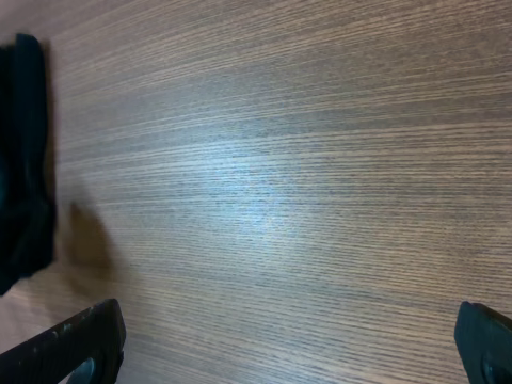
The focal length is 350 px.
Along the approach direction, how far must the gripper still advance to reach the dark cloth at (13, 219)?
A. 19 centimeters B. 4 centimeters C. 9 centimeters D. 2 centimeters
A
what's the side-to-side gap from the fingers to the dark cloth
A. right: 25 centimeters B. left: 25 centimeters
B
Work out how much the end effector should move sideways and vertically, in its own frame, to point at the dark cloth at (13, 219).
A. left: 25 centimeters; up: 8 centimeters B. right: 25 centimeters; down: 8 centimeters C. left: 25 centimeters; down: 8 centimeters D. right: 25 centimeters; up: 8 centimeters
C
